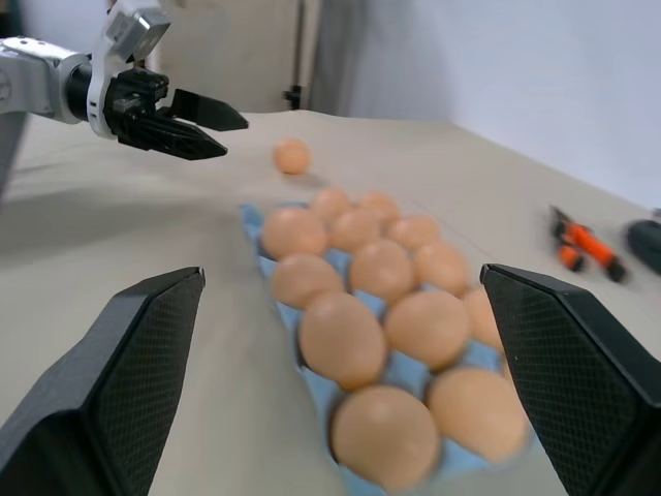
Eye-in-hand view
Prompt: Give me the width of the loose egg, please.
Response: The loose egg: about 4.5cm.

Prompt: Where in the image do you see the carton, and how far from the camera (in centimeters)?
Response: (253,221), 32.2cm

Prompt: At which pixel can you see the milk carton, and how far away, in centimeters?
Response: I can't answer that: there isn't a milk carton in the photo.

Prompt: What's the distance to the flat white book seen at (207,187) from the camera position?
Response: I'd need a view that shows the flat white book, and this one doesn't.

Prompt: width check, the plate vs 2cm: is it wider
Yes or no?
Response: I don't see any plate in this image.

